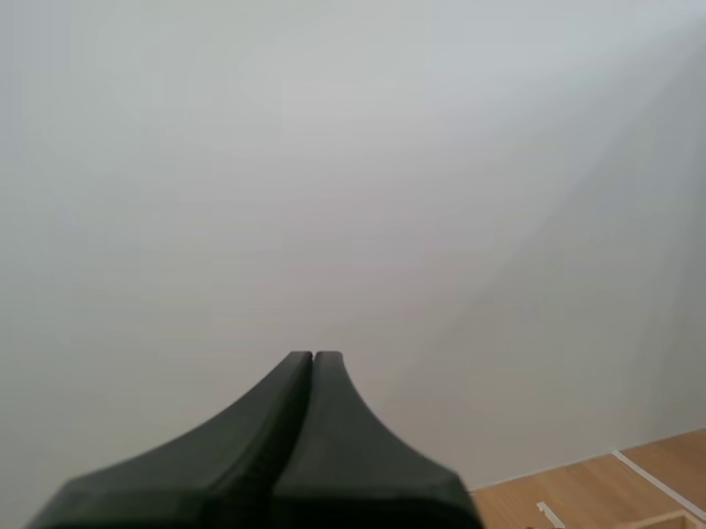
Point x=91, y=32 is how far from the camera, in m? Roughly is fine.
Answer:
0.47
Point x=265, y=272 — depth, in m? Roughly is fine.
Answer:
0.54
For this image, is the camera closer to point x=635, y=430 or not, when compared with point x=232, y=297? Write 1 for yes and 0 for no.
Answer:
0
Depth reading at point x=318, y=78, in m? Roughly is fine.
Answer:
0.52
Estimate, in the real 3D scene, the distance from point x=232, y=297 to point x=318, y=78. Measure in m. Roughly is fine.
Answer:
0.29
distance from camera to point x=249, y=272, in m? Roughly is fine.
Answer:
0.54
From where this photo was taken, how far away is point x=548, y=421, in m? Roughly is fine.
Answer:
0.64
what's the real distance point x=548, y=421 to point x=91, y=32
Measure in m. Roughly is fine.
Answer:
0.79
